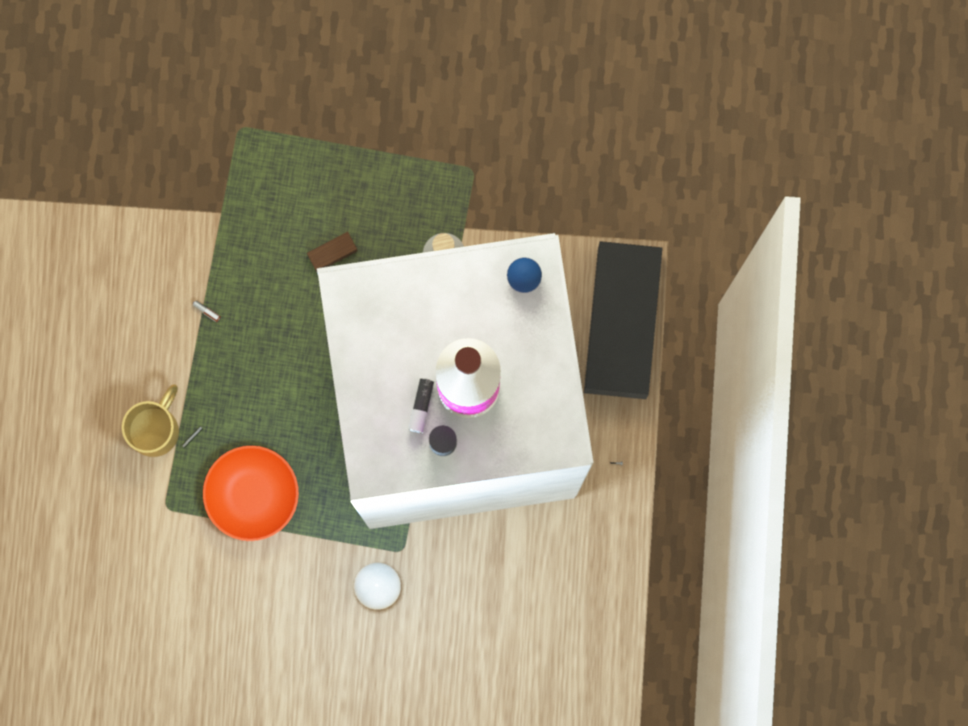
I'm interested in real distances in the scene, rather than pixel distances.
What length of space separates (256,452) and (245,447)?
0.81 inches

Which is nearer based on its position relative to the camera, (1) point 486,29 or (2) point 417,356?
(2) point 417,356

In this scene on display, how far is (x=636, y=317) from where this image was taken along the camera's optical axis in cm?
417.8

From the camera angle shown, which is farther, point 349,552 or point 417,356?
point 349,552

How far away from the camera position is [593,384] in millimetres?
4167

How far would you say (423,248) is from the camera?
4120 millimetres

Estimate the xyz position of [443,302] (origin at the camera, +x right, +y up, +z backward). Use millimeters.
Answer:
(-50, 75, -3618)

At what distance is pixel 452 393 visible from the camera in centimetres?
340.7

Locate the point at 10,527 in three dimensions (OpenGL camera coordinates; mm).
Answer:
(-681, -237, -4214)

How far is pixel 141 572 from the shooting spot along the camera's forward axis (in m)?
4.208

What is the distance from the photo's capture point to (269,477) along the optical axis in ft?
13.837

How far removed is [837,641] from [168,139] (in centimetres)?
141.7

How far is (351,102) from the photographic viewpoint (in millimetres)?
5009

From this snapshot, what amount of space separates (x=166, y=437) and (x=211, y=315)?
7.38 inches

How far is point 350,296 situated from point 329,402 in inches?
24.96

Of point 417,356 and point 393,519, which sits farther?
point 393,519

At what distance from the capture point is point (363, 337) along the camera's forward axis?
11.852ft
